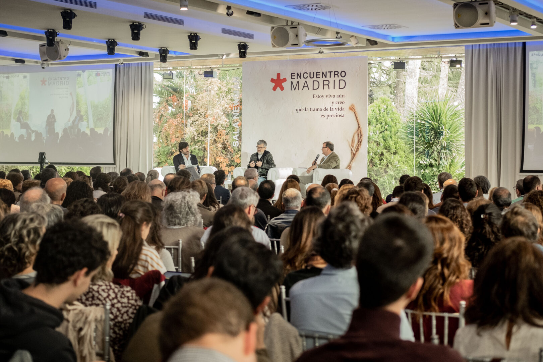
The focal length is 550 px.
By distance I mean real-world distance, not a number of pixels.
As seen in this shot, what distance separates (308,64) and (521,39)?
400cm

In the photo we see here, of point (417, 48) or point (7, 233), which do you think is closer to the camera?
point (7, 233)

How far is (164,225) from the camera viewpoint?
13.4 ft

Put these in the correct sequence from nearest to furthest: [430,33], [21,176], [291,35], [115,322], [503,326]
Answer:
[503,326]
[115,322]
[21,176]
[291,35]
[430,33]

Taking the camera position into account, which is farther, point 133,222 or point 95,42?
point 95,42

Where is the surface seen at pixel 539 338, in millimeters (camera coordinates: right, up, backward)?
(859, -505, -1768)

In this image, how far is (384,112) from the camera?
1277 cm

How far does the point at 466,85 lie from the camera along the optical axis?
10258mm

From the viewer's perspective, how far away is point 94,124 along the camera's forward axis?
42.5 ft

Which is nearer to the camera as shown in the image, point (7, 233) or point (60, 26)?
point (7, 233)

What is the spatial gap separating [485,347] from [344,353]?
85 centimetres

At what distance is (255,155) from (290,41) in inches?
112

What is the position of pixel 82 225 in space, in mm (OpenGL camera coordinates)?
(-683, -159, -1994)

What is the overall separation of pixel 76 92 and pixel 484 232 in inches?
443

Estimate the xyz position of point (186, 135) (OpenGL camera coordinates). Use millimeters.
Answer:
(-2276, 1208, -14789)

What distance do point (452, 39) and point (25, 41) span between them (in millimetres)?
7979

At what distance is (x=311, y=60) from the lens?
11258 millimetres

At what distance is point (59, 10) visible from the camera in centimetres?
790

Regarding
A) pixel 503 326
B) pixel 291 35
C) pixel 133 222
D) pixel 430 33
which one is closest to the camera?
pixel 503 326

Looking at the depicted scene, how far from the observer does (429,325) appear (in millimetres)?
2385

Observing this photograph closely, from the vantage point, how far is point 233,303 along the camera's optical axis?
109 cm

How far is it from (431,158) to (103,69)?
25.5 feet

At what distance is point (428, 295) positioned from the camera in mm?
2412
